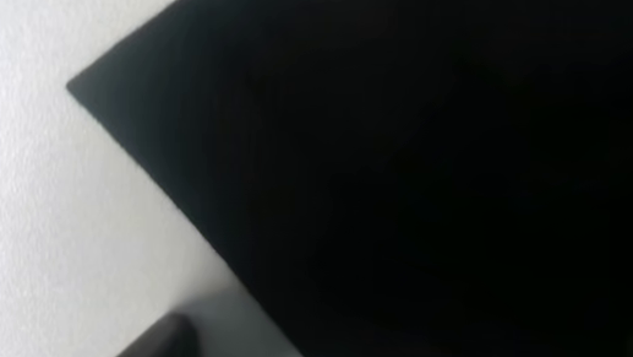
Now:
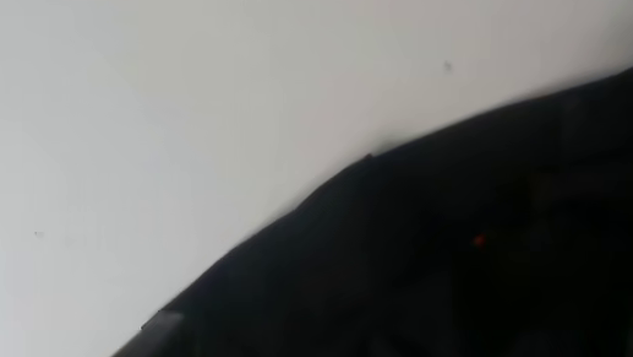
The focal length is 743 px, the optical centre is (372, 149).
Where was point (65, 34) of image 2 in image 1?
out of view
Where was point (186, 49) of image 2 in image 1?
out of view
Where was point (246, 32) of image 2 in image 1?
out of view
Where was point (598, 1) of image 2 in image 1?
out of view
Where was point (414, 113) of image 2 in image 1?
out of view
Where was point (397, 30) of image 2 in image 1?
out of view
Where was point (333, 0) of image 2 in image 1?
out of view
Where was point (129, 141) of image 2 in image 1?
out of view
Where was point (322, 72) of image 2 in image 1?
out of view
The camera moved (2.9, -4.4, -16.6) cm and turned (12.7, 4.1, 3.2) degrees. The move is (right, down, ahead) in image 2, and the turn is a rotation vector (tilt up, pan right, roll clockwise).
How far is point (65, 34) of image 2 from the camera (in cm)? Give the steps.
Same point in image 1: out of view, so can't triangulate
Depth by eye ≈ 26.3 cm
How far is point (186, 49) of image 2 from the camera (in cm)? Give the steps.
Same point in image 1: out of view, so can't triangulate
Depth by eye ≈ 26.8 cm
